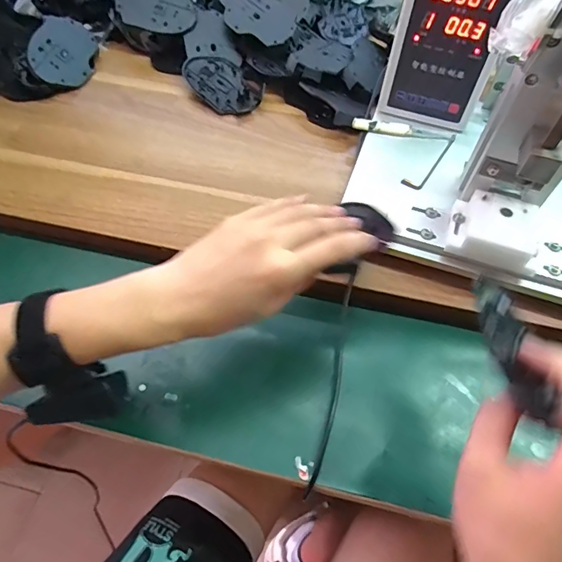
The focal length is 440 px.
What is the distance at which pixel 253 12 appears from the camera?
0.617m

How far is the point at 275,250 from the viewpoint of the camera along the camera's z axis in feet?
0.991

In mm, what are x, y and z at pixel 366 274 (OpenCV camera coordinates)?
(84, -7, 439)

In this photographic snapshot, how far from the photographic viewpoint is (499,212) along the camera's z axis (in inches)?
16.11

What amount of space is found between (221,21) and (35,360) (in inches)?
21.34

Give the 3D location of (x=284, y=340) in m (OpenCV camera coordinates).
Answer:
(0.004, 0.062, 0.462)

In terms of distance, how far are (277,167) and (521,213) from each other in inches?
10.47

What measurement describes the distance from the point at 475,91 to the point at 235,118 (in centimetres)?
28.9

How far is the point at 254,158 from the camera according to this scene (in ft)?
1.752

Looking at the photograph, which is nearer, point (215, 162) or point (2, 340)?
point (2, 340)

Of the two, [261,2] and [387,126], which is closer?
[387,126]

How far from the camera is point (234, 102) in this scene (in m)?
0.584

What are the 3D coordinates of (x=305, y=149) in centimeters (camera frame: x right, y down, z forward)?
(3.0, -16.3, 54.7)

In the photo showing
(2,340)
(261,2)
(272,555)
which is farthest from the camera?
(272,555)

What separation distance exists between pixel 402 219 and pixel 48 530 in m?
1.071

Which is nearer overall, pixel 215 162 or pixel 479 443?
pixel 479 443

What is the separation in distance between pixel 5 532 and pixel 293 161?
1066mm

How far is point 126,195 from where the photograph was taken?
49.3 cm

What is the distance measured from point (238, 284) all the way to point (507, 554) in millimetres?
215

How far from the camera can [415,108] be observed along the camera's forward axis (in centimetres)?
53.9

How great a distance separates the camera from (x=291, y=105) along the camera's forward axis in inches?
23.49

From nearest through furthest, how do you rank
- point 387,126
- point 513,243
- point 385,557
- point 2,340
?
1. point 2,340
2. point 513,243
3. point 385,557
4. point 387,126

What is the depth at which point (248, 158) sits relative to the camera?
53.4 centimetres
